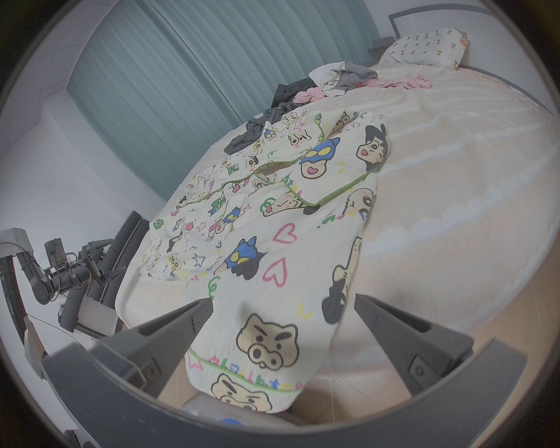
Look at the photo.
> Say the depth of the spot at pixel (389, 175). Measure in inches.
Somewhere near 4.9 in.
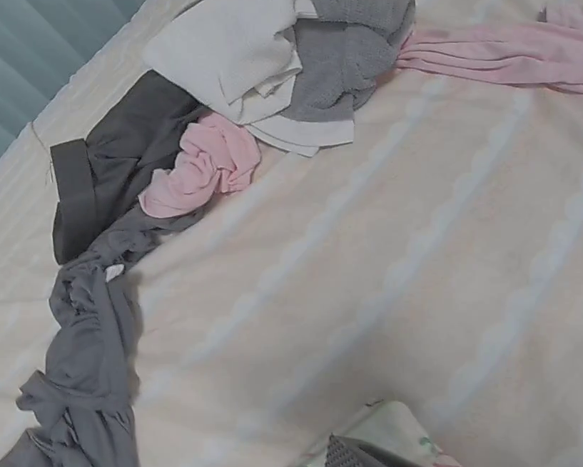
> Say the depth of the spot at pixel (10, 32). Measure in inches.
Somewhere near 32.1 in.
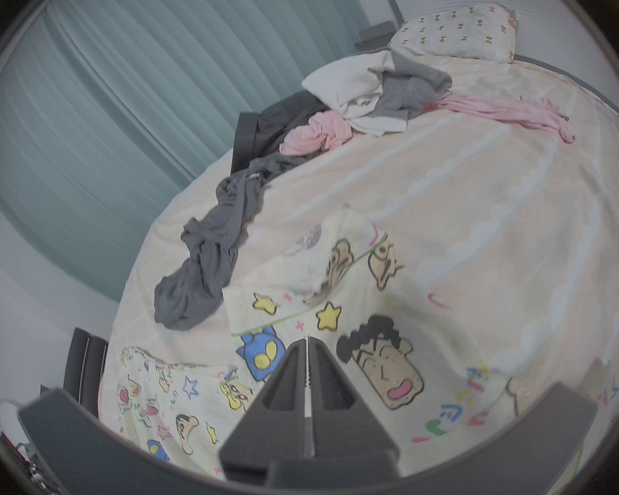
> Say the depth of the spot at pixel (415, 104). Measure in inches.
Somewhere near 8.2 in.
